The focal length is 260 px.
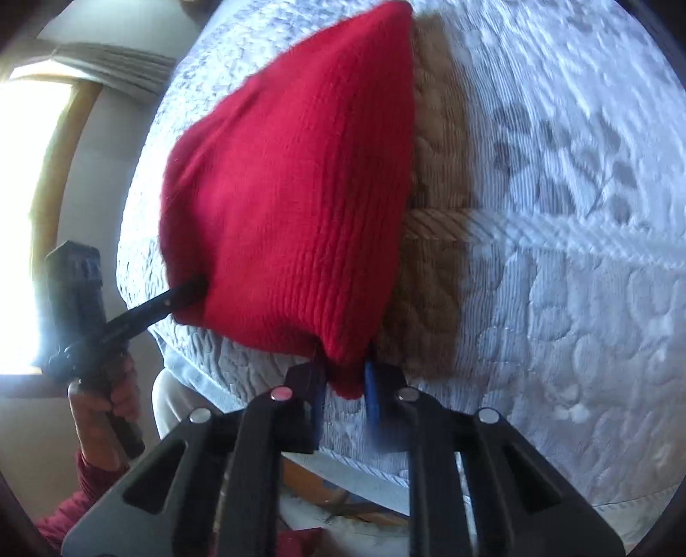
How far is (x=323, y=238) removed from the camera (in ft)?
0.335

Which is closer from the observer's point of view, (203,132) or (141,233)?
(203,132)

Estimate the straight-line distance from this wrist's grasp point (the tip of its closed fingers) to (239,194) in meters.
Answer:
0.116

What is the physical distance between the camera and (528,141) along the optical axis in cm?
9.3

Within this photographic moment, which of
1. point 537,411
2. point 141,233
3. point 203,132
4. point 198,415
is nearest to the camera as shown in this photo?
point 198,415

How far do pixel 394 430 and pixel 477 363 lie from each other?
0.064m

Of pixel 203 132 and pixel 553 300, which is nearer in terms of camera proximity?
pixel 553 300

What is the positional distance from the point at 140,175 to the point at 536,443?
0.784 metres

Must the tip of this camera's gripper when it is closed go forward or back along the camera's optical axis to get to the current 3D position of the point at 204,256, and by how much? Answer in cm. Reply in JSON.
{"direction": "forward", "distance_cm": 5.9}

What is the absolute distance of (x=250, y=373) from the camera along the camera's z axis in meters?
0.189

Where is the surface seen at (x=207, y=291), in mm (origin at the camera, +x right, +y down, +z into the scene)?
(-106, 8, 184)

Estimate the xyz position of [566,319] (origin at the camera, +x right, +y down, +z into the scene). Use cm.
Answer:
(10.0, 1.7, 8.6)

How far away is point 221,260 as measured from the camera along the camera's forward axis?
0.168 m

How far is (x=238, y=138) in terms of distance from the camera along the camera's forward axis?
0.529 feet

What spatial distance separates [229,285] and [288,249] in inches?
2.63

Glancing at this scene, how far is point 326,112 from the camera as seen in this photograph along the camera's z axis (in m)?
0.098

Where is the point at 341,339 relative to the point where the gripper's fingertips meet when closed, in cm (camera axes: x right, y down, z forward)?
(-0.2, -1.4, -2.7)

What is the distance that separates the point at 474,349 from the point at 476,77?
156 mm

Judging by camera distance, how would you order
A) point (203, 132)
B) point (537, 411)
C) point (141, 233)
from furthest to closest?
point (141, 233), point (203, 132), point (537, 411)

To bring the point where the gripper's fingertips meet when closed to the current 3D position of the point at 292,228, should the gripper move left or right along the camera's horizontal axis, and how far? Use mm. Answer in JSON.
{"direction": "left", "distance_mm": 24}

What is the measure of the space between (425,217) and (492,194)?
0.036 m

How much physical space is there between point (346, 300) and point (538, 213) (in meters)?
0.096

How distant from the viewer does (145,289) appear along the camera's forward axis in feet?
1.114

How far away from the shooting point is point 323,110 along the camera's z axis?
9.9 centimetres

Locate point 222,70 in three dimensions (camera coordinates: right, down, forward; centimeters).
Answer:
(-20.8, -36.2, 30.5)

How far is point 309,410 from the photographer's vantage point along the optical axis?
0.072 metres

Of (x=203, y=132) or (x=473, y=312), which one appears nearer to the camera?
(x=473, y=312)
